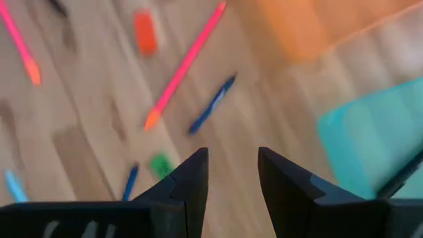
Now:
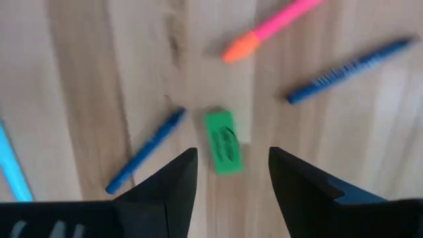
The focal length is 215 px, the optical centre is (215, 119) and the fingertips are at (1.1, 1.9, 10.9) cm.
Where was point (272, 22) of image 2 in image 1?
[162, 98]
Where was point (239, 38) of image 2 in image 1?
[149, 114]
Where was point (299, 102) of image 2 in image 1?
[197, 130]
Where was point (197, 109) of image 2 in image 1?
[144, 160]
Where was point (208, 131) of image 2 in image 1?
[155, 169]
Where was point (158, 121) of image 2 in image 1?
[126, 177]
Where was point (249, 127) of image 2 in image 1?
[178, 157]
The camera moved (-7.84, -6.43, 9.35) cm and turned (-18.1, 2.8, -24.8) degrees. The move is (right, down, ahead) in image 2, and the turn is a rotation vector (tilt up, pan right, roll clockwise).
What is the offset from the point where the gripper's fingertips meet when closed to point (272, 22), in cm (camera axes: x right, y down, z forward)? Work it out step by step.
Match in image 1: (162, 98)
Lens distortion: small
Without the rotation = (162, 98) rotated by (18.1, -2.8, 24.8) degrees = (176, 0)
Parallax in x = 176 - 272 = -96 px
Pixels from centre = 176 - 215 = -39 px
Depth = (focal length · move right - pixels from centre · move ahead) / parallax = (215 · (-7.84) - (-39) · 9.35) / (-96) = (-1685.6 - (-364.65)) / (-96) = -1320.95 / (-96) = 13.8 cm
Right of the camera = (x - centre x) · depth / focal length = (272 - 215) · 13.8 / 215 = 3.7 cm
Down from the camera = (y - centre y) · depth / focal length = (22 - 119) · 13.8 / 215 = -6.2 cm
From the fingertips = (right, down, depth) - fingertips = (3.7, -6.2, 13.8) - (1.1, 1.9, 10.9) = (2.6, -8.1, 2.9) cm
If I closed now, would that point be between the fingertips? no
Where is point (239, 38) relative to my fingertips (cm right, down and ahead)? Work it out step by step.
Match in image 1: (149, 114)
Lens distortion: small
Without the rotation = (149, 114) rotated by (18.1, -2.8, 24.8) degrees = (156, 11)
Parallax in x = 156 - 239 = -83 px
Pixels from centre = 156 - 215 = -59 px
Depth = (focal length · move right - pixels from centre · move ahead) / parallax = (215 · (-7.84) - (-59) · 9.35) / (-83) = (-1685.6 - (-551.65)) / (-83) = -1133.95 / (-83) = 13.7 cm
Right of the camera = (x - centre x) · depth / focal length = (239 - 215) · 13.7 / 215 = 1.5 cm
Down from the camera = (y - centre y) · depth / focal length = (38 - 119) · 13.7 / 215 = -5.2 cm
From the fingertips = (right, down, depth) - fingertips = (1.5, -5.2, 13.7) - (1.1, 1.9, 10.9) = (0.4, -7.1, 2.8) cm
If I closed now, would that point be between the fingertips? no
